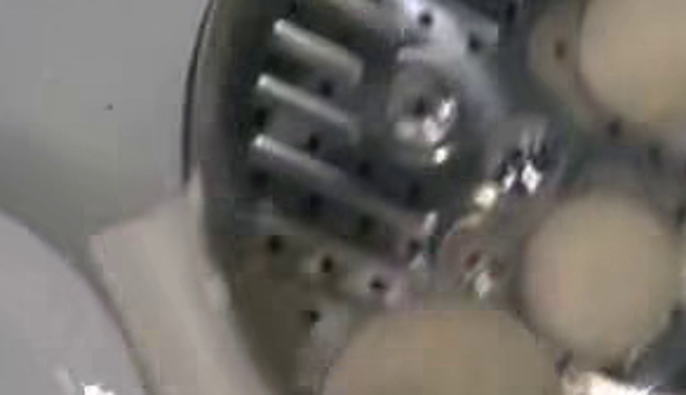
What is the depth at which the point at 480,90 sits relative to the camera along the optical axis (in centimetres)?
34.4

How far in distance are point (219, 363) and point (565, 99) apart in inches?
7.46

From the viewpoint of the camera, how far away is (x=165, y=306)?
287 mm

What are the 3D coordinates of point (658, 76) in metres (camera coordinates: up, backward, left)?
(0.052, -0.323, -0.135)

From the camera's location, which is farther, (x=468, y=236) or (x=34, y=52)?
(x=34, y=52)

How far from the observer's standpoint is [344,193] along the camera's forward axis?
1.124 feet

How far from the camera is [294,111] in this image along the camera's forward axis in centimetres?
33.5

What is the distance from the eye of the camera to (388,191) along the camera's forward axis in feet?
1.13

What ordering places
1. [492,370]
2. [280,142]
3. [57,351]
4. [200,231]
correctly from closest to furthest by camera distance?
1. [492,370]
2. [200,231]
3. [280,142]
4. [57,351]

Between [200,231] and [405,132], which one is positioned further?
[405,132]

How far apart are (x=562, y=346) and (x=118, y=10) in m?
0.31

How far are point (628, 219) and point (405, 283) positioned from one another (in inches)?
4.06

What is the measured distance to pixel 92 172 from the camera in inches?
18.33

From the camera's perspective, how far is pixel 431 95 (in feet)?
1.12

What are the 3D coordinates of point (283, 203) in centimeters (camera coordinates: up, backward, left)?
(-0.3, -34.1, 2.5)

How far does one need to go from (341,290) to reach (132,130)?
7.36 inches

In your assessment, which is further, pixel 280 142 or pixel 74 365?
pixel 74 365

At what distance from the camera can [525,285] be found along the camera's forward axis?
0.34 metres

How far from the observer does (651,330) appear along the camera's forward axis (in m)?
0.32

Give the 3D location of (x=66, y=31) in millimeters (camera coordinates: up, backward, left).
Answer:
(91, -461, 151)

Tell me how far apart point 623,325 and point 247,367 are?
0.16 meters

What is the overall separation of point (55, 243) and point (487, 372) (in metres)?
0.32

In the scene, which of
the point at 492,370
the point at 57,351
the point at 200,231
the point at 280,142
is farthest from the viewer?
the point at 57,351
